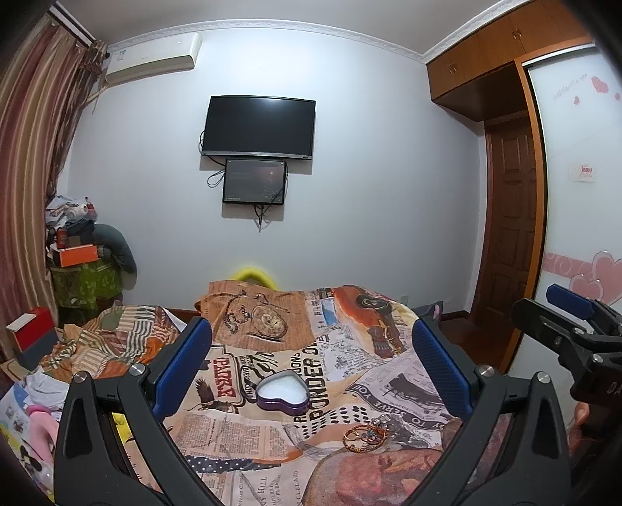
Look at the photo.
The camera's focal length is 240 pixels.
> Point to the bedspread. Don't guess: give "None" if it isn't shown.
(241, 428)
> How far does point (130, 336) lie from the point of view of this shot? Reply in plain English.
The depth is 757 millimetres.
